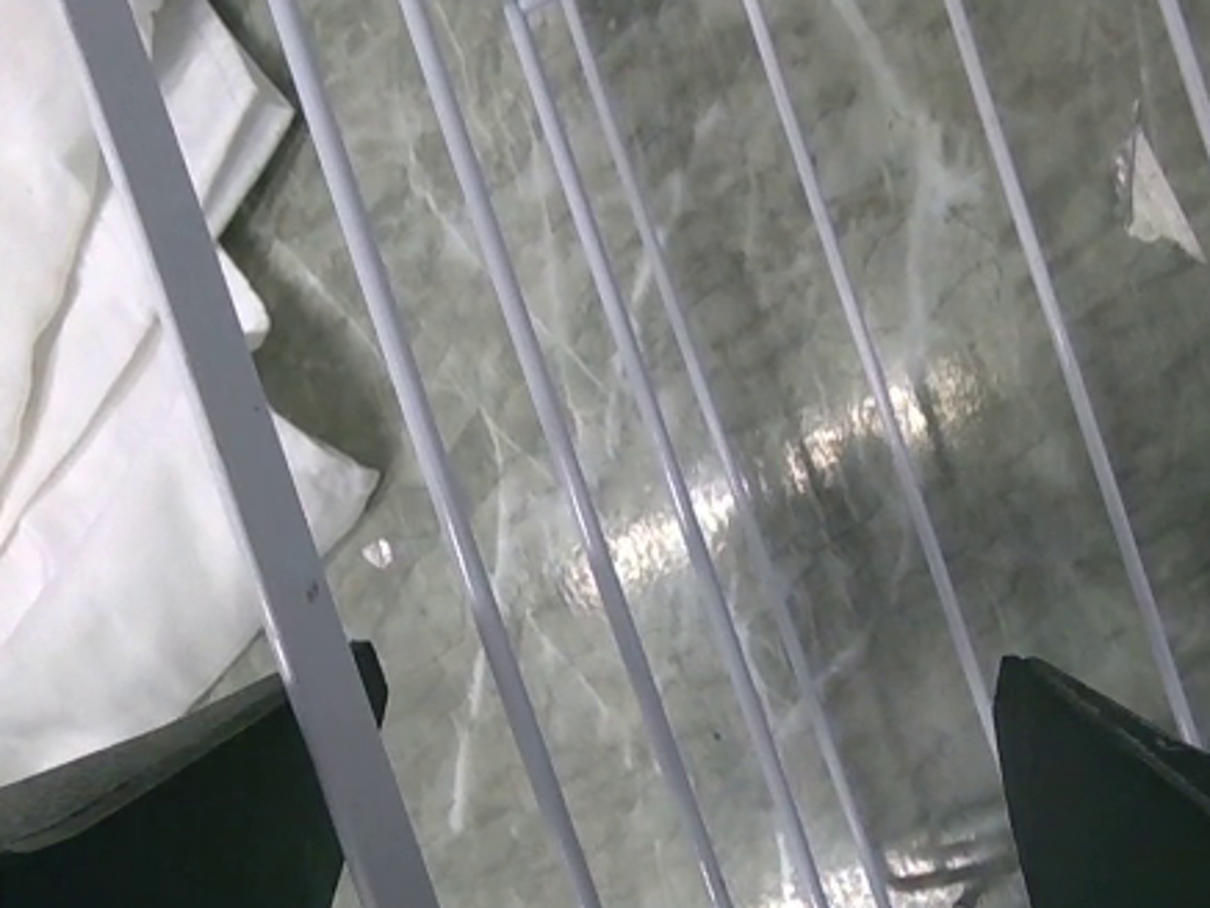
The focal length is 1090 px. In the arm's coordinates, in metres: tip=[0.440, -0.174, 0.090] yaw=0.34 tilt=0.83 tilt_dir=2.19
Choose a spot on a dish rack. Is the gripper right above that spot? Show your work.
Dish rack: pixel (137, 137)
Where the gripper would land: (805, 603)
Error right in the picture ≈ -0.044 m
Error up in the picture ≈ 0.062 m
Picture right, in the arm's axes = (cos(yaw), sin(yaw)) = (cos(0.34), sin(0.34)) = (0.943, 0.333)
Picture up, in the arm's axes = (-sin(yaw), cos(yaw)) = (-0.333, 0.943)
Move = error right × picture right + error up × picture up = -0.044 × (0.943, 0.333) + 0.062 × (-0.333, 0.943) = (-0.062, 0.044) m
Goal = tip + move = (0.440, -0.174) + (-0.062, 0.044) = (0.378, -0.130) m
Length of the move = √((-0.062)² + 0.044²) = 0.076 m
Lined up (within 0.02 m)? 0.076 ≥ 0.02, so no
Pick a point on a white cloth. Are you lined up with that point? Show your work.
White cloth: pixel (51, 596)
Where the gripper would land: (805, 603)
Error right in the picture ≈ -0.170 m
Error up in the picture ≈ -0.004 m
Picture right, in the arm's axes = (cos(yaw), sin(yaw)) = (cos(0.34), sin(0.34)) = (0.943, 0.333)
Picture up, in the arm's axes = (-sin(yaw), cos(yaw)) = (-0.333, 0.943)
Move = error right × picture right + error up × picture up = -0.170 × (0.943, 0.333) + (-0.004) × (-0.333, 0.943) = (-0.159, -0.060) m
Goal = tip + move = (0.440, -0.174) + (-0.159, -0.060) = (0.281, -0.234) m
Length of the move = √((-0.159)² + (-0.060)²) = 0.170 m
Lined up (within 0.02 m)? 0.170 ≥ 0.02, so no
